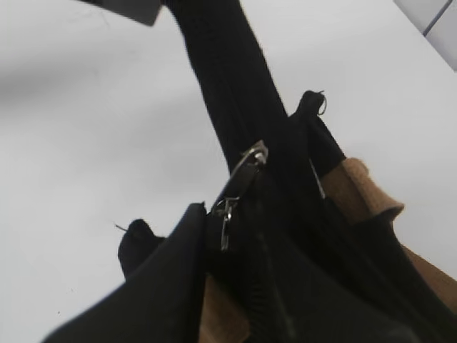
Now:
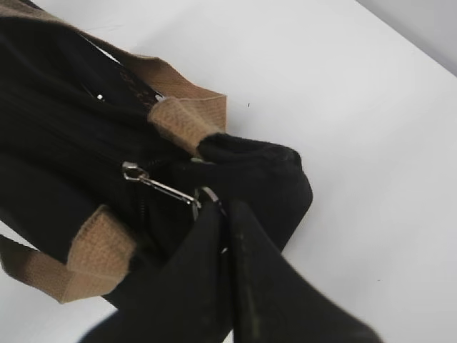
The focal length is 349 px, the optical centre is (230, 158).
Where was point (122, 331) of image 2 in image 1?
on the gripper
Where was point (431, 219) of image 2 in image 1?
out of view
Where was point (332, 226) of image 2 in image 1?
out of view
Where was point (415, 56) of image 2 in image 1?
out of view
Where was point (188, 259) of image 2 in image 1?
on the gripper
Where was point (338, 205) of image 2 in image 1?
out of view
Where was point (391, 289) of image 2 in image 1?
out of view
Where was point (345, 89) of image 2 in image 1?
out of view
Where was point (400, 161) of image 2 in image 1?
out of view
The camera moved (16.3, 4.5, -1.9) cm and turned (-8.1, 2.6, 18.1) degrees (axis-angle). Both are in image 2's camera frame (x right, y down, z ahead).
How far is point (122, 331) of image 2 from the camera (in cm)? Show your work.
Match in image 1: it moves with the camera, so can't triangulate
Depth by eye ≈ 5.6 cm
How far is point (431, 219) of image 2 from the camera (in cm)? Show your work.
Match in image 1: out of view, so can't triangulate
Depth by eye ≈ 31.1 cm
